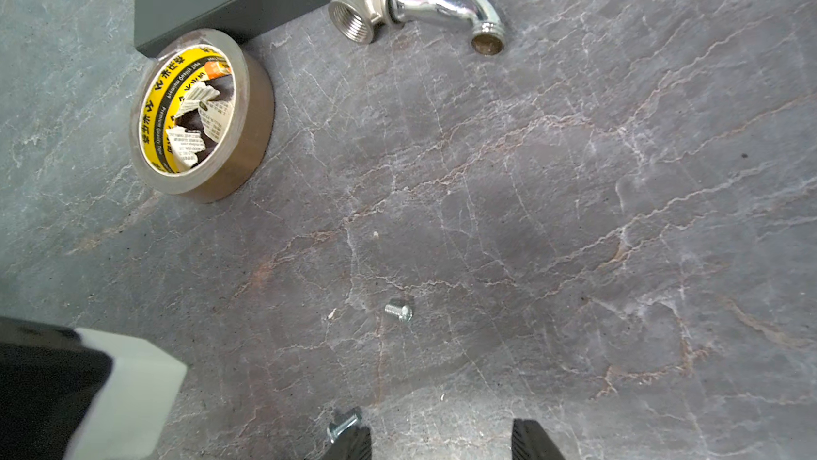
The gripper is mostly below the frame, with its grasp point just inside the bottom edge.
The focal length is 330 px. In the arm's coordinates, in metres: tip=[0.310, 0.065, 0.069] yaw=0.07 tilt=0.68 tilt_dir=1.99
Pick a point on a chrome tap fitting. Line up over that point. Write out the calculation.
Chrome tap fitting: pixel (420, 8)
Where the gripper would land: (478, 402)
Offset right in the image ≈ -0.024 m
Offset up in the image ≈ 0.186 m
Image right, in the arm's axes = (cos(yaw), sin(yaw)) = (cos(0.07), sin(0.07)) = (0.998, 0.070)
Image up, in the arm's axes = (-sin(yaw), cos(yaw)) = (-0.070, 0.998)
Move = offset right × image right + offset up × image up = -0.024 × (0.998, 0.070) + 0.186 × (-0.070, 0.998) = (-0.037, 0.184) m
Target = tip + move = (0.310, 0.065) + (-0.037, 0.184) = (0.273, 0.249) m
Length of the move = √((-0.037)² + 0.184²) = 0.188 m
Already lined up (within 0.02 m)? 0.188 ≥ 0.02, so no
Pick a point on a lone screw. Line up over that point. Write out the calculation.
Lone screw: pixel (398, 312)
Where the gripper would land: (478, 402)
Offset right in the image ≈ -0.039 m
Offset up in the image ≈ 0.040 m
Image right, in the arm's axes = (cos(yaw), sin(yaw)) = (cos(0.07), sin(0.07)) = (0.998, 0.070)
Image up, in the arm's axes = (-sin(yaw), cos(yaw)) = (-0.070, 0.998)
Move = offset right × image right + offset up × image up = -0.039 × (0.998, 0.070) + 0.040 × (-0.070, 0.998) = (-0.042, 0.037) m
Target = tip + move = (0.310, 0.065) + (-0.042, 0.037) = (0.268, 0.102) m
Length of the move = √((-0.042)² + 0.037²) = 0.056 m
Already lined up (within 0.02 m)? 0.056 ≥ 0.02, so no
